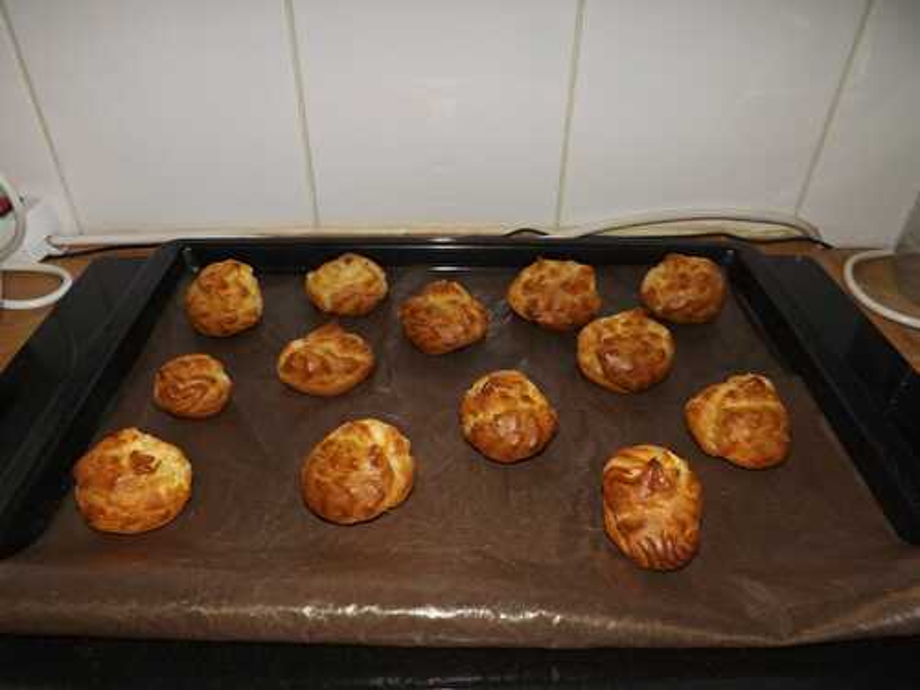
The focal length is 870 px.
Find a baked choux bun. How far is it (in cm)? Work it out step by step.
Location: (652, 506)
Endpoints: (633, 446), (672, 569)
Span in pixels = sqrt((672 - 633)^2 + (569 - 446)^2) = 129 px
Real span ≈ 6.3 cm
Distance = focal length * real span / span in pixels = 870 * 6.3 / 129 = 42.5 cm
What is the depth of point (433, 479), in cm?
46.4
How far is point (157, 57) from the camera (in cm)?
54.7
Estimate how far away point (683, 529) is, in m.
0.417
